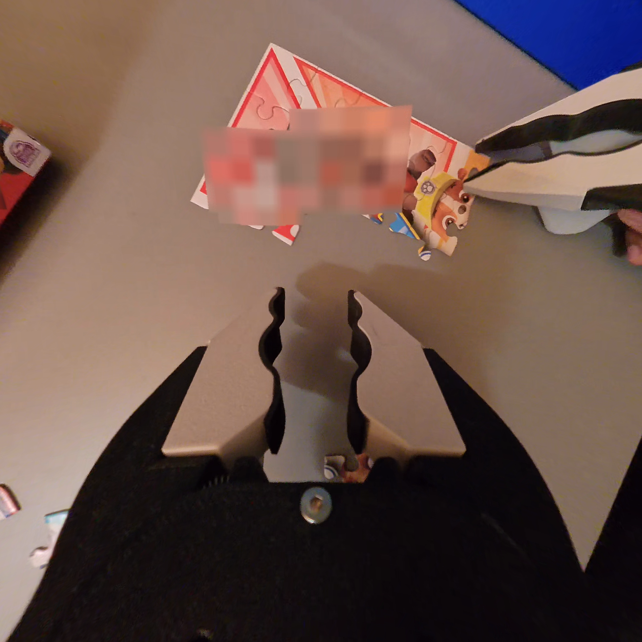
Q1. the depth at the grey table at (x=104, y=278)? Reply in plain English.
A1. I'd estimate 15.7cm.

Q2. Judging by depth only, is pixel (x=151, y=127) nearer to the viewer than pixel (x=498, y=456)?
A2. no

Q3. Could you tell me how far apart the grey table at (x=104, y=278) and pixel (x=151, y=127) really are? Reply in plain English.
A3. 9.6cm

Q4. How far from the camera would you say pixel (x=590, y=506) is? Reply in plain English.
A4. 18.1cm.

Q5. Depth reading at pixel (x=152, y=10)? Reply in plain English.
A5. About 16.8cm from the camera.

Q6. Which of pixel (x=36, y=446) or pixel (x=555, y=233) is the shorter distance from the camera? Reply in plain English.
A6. Going with pixel (x=36, y=446).

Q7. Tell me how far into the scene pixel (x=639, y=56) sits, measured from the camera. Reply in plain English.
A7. I'd estimate 16.4cm.

